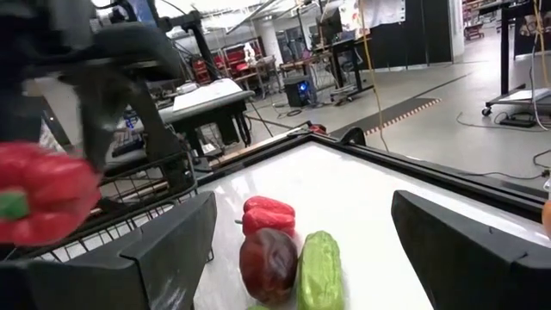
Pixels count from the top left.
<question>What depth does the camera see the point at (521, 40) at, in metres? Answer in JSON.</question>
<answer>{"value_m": 3.410}</answer>
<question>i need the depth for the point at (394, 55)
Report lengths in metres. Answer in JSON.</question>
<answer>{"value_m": 5.618}</answer>
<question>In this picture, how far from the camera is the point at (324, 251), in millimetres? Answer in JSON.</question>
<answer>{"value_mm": 293}</answer>
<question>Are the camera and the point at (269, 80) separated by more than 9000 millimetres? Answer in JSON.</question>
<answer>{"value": false}</answer>
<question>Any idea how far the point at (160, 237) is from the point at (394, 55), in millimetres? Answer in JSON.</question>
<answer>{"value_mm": 6400}</answer>
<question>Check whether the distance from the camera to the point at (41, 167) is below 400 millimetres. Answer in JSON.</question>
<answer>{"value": true}</answer>
